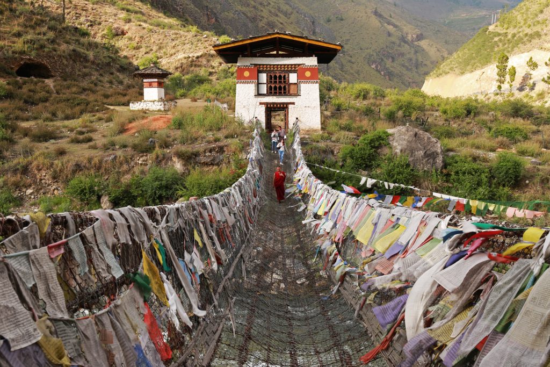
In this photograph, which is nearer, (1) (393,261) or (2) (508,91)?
(1) (393,261)

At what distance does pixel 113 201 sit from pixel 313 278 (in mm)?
12921

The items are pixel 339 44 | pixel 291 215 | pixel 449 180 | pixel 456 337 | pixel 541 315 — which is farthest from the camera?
pixel 339 44

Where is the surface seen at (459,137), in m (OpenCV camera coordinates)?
(13.09, -3.24, 27.55)

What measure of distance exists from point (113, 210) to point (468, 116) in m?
35.0

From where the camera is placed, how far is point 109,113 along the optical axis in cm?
2853

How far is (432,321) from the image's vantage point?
153 inches

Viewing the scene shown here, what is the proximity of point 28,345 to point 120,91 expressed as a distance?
37101mm

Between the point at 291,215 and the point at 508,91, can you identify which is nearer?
the point at 291,215

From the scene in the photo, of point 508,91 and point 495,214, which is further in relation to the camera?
point 508,91

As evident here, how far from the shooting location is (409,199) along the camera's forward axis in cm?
1191

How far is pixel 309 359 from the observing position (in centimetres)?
525

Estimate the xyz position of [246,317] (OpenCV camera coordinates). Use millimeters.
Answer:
(-430, 2038, 5918)

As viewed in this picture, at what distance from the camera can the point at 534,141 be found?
84.6 ft

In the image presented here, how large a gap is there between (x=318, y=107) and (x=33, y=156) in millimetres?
16780

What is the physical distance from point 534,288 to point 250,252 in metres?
6.18

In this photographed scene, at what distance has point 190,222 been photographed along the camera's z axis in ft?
17.2

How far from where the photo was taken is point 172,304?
3.89 metres

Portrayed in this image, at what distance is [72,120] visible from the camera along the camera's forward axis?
27984mm

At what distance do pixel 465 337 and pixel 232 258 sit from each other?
4.54 meters

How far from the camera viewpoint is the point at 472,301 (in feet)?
11.8

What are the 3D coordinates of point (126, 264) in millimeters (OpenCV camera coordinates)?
(-1658, 906, 4336)

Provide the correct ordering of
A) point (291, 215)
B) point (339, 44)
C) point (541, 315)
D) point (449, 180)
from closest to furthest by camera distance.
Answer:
point (541, 315)
point (291, 215)
point (449, 180)
point (339, 44)
